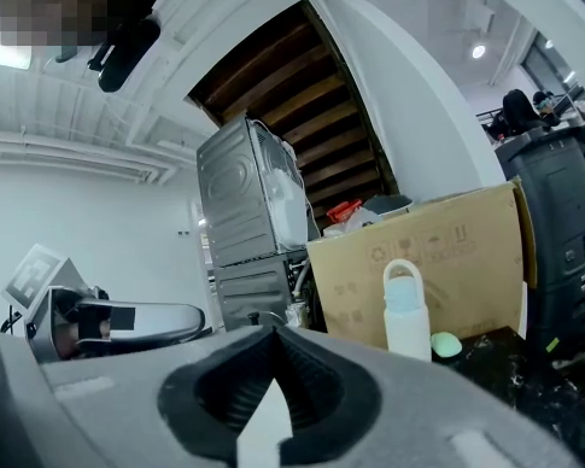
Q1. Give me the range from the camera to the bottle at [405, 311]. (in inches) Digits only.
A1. 12.0

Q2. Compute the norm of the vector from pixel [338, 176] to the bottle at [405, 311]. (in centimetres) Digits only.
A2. 206.1

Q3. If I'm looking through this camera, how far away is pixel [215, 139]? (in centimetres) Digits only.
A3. 106.3

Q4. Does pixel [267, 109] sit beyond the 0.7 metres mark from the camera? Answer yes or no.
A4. Yes.

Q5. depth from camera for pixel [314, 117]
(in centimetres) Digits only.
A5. 168.3

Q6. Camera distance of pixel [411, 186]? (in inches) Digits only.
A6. 58.8

